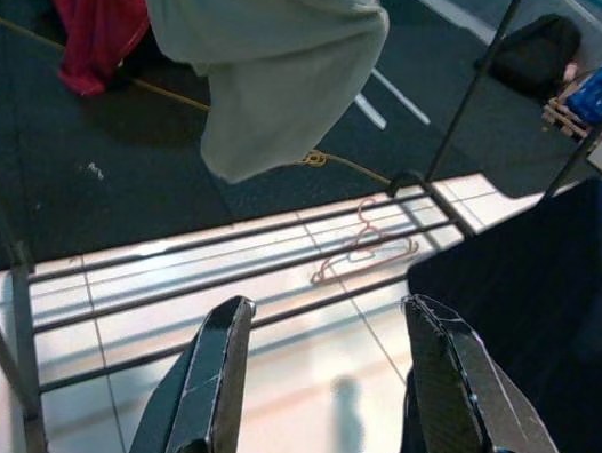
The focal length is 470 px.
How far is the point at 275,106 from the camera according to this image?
15.42 inches

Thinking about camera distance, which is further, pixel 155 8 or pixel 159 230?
pixel 159 230

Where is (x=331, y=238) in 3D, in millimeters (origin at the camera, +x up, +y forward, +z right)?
(-30, 1147, 76)

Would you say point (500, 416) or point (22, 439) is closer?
point (500, 416)

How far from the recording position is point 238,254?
104.3 cm

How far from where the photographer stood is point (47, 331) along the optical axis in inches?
32.33

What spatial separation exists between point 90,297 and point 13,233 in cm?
18.9

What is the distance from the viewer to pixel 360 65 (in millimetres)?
351

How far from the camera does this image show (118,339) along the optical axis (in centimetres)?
85.4

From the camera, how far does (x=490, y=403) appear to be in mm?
75

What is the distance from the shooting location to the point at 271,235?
111.0 cm

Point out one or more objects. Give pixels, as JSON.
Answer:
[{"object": "small pink hanger", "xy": [368, 248]}]

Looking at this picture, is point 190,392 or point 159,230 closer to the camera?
point 190,392

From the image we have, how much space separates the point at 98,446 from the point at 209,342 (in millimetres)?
790

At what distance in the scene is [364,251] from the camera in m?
1.15

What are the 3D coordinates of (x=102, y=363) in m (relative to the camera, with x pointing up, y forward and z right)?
(-0.243, 0.820, -0.354)

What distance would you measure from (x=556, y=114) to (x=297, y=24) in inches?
70.02

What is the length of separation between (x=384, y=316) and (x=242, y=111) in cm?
75.2
